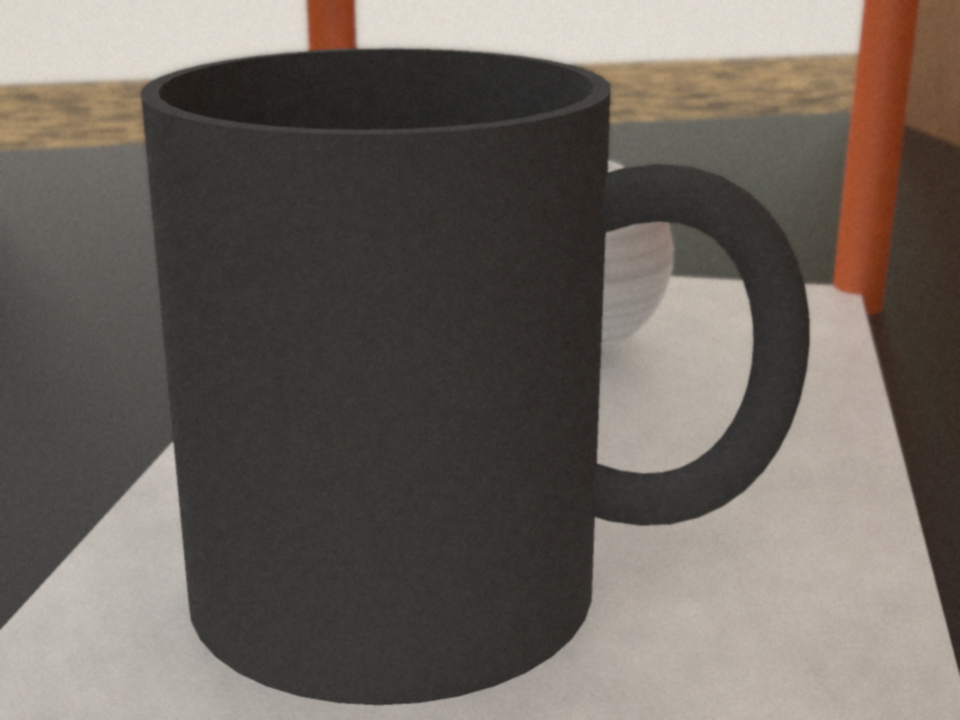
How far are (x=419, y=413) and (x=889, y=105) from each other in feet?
0.835

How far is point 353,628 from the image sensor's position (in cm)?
22.5

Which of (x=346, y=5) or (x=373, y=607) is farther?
(x=346, y=5)

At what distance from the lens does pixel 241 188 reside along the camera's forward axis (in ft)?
0.659

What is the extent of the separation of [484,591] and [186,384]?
0.062 meters

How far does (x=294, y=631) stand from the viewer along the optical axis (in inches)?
8.97

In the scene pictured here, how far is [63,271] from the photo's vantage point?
1.558 ft

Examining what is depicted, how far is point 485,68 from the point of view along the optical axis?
261 mm

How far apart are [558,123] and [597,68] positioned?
496.9cm

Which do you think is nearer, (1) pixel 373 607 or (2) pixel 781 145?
(1) pixel 373 607

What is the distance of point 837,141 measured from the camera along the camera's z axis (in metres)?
0.670

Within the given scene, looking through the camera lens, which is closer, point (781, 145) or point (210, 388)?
point (210, 388)

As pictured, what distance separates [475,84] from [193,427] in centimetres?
8.9

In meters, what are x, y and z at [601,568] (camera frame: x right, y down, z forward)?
(0.025, 0.043, 0.273)

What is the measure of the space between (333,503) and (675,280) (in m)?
0.250

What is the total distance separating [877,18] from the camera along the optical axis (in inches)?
15.76

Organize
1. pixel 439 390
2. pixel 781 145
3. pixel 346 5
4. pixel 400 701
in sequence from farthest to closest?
pixel 781 145, pixel 346 5, pixel 400 701, pixel 439 390

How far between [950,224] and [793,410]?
1.081 ft

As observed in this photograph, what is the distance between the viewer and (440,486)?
21.6 cm

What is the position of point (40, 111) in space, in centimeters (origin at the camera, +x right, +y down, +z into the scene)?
(-141.2, -79.9, 427.9)

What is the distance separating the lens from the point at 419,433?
212 mm

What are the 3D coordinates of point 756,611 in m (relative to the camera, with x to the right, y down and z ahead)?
(0.054, 0.049, 0.258)

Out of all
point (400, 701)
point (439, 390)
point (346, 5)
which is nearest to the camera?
point (439, 390)
